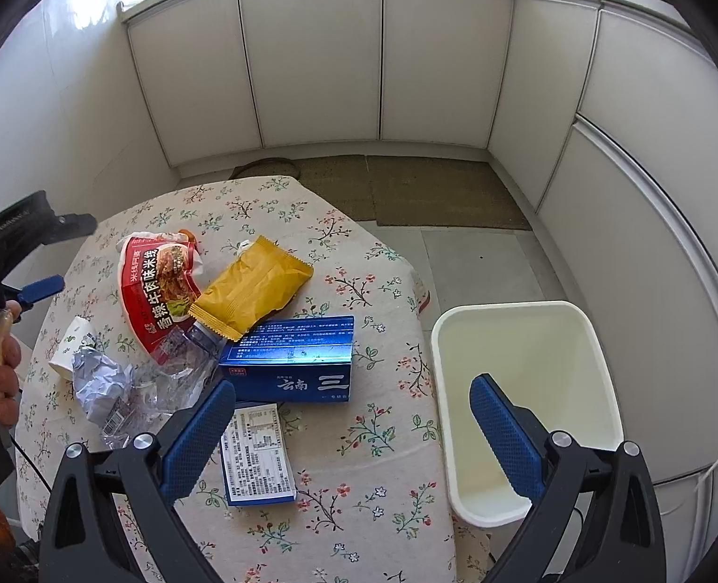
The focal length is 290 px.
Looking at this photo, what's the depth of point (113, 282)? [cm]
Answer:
29.0
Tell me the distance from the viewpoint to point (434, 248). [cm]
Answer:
72.0
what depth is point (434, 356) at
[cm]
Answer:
26.2
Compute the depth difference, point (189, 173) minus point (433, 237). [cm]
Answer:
19.6
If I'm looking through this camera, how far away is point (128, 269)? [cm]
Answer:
20.6
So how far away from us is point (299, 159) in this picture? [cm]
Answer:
94.2
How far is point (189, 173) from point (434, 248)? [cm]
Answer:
95.8
